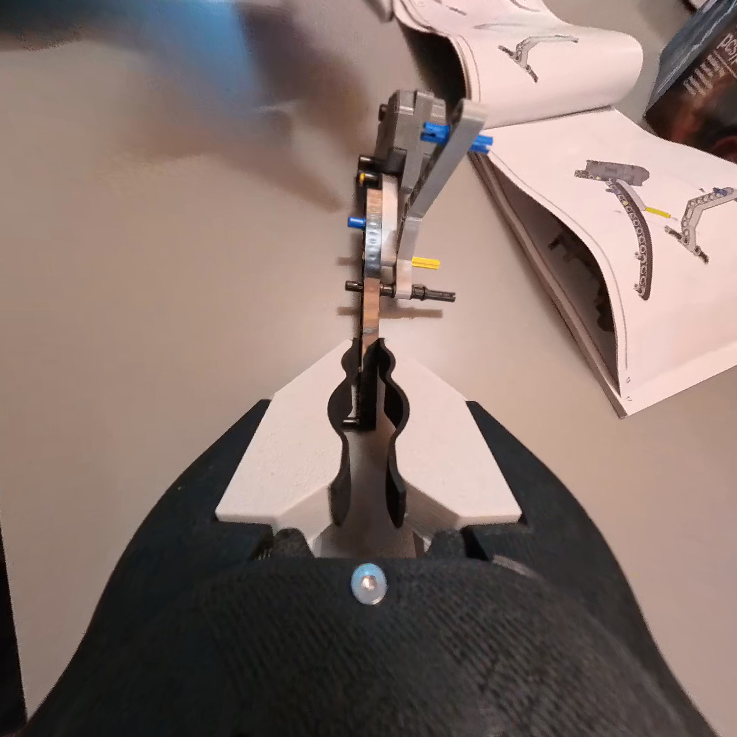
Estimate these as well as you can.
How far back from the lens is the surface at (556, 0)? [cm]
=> 26.4 centimetres.
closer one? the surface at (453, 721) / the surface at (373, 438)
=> The surface at (453, 721).
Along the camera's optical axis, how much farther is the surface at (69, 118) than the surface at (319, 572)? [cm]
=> 12.3 centimetres.
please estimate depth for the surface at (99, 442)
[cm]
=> 13.1 centimetres.
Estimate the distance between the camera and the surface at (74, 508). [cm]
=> 12.4 centimetres.
